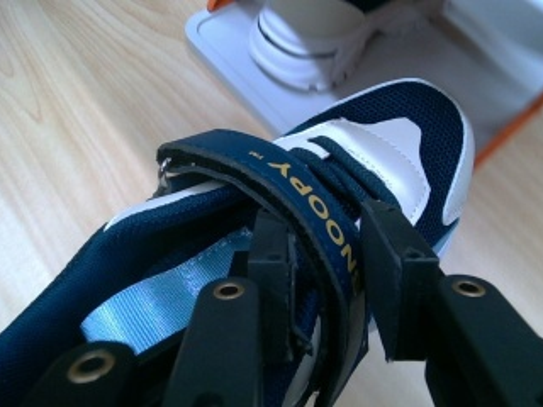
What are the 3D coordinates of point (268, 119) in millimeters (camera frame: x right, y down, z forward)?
(-1, -62, 273)

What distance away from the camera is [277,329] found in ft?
0.24

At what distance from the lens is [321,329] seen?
0.302 ft

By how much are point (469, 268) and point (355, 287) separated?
18.8 cm

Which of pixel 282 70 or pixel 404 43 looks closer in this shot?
pixel 282 70

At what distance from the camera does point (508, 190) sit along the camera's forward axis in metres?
0.27

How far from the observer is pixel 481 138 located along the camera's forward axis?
0.908 ft

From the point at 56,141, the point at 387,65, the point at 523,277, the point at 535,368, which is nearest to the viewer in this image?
the point at 535,368

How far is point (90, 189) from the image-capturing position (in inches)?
9.93

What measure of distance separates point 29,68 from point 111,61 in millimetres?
58

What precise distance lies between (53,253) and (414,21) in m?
0.33

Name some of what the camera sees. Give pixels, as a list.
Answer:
- navy strap [309,199]

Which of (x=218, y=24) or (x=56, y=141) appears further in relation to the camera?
(x=218, y=24)

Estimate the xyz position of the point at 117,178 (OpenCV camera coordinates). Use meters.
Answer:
(-0.103, -0.017, 0.256)

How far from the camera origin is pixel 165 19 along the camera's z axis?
32.0 centimetres

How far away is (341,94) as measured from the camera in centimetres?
28.5

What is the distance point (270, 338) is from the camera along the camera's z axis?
7.4cm
